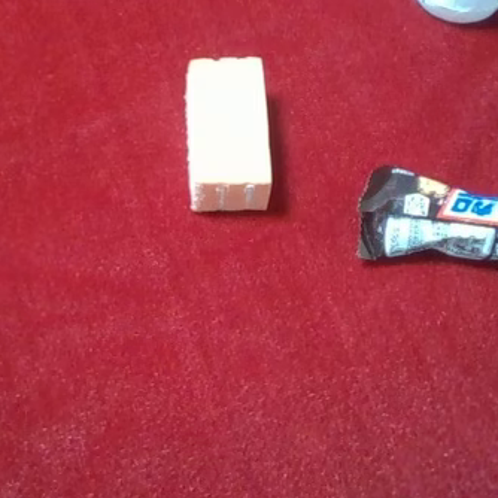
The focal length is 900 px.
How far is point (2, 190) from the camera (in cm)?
40.1
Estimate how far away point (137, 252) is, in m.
0.39
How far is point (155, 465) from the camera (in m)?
0.34
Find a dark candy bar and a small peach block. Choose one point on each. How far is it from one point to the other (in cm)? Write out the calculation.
Dark candy bar: pixel (495, 228), depth ≈ 37.5 cm
Small peach block: pixel (227, 133), depth ≈ 39.1 cm
Difference across the image ≈ 11.6 cm
Depth difference = 39.1 - 37.5 = 1.6 cm
Total distance = √(difference across the image² + depth difference²) = √(11.6² + 1.6²) = 11.7 cm
